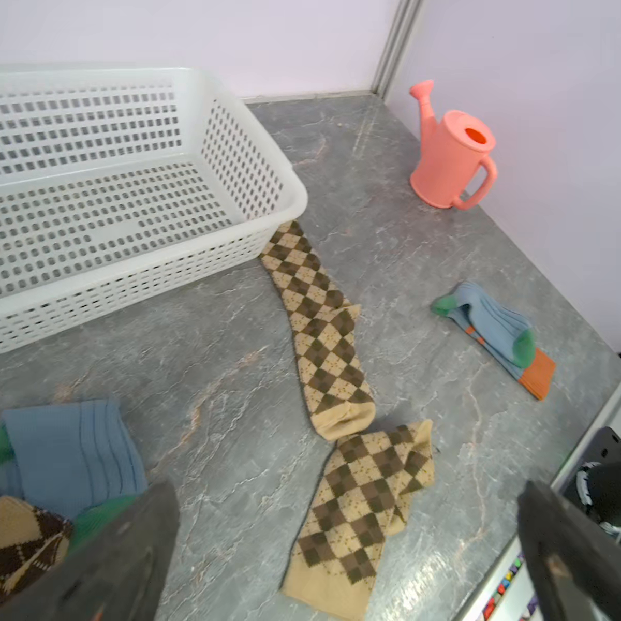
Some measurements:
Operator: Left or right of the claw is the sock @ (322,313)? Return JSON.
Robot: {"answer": "left"}
